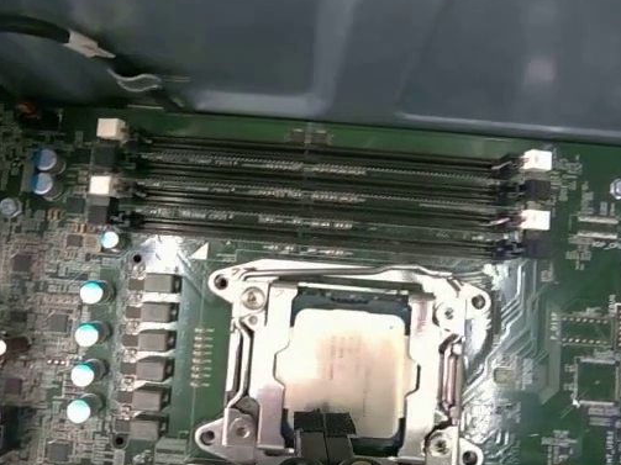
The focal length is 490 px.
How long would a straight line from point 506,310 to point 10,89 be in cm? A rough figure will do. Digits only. 19
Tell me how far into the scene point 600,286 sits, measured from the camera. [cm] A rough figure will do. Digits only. 18
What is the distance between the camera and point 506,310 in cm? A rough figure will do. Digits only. 18
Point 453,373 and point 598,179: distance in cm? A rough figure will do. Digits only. 9
